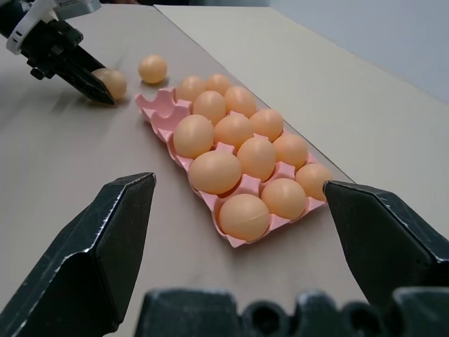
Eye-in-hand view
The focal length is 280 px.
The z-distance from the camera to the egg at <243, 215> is 214 millimeters.
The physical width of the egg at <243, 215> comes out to 40 millimeters.
